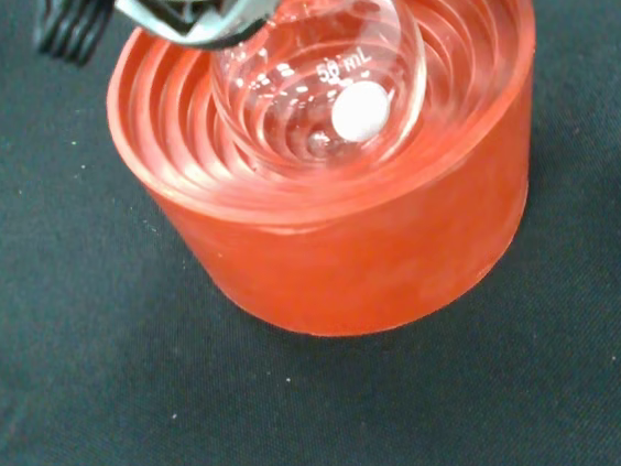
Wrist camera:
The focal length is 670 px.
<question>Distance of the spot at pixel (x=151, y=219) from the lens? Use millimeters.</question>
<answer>Approximately 198 mm.</answer>
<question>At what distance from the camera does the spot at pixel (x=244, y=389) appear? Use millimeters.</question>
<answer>The camera is 161 mm from the spot at pixel (x=244, y=389).</answer>
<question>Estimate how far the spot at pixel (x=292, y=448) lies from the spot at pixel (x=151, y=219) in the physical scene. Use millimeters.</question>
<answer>About 82 mm, straight-line.</answer>
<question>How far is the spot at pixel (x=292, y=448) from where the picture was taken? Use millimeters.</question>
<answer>It's about 150 mm away.</answer>
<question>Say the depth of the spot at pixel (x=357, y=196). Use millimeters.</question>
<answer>123 mm or so.</answer>
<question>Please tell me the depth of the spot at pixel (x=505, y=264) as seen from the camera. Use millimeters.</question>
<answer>Around 162 mm.</answer>
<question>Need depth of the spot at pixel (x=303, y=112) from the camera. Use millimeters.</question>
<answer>Maybe 143 mm.</answer>
